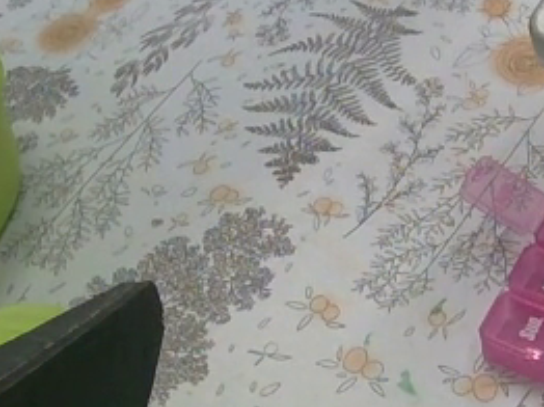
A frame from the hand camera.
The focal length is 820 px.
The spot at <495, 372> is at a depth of 0.35m.
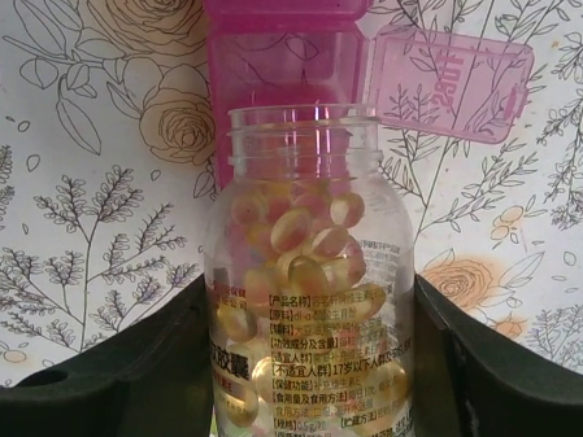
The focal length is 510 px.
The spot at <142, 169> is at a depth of 0.17m.
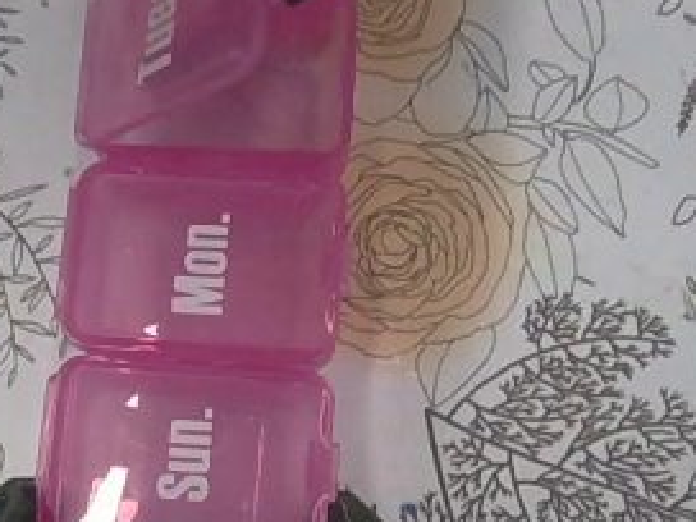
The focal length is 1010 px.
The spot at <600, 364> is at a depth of 0.17m.
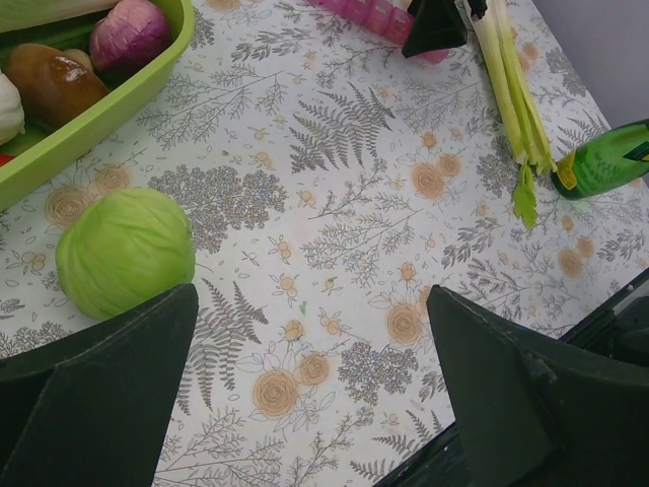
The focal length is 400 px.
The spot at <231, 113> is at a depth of 0.41m.
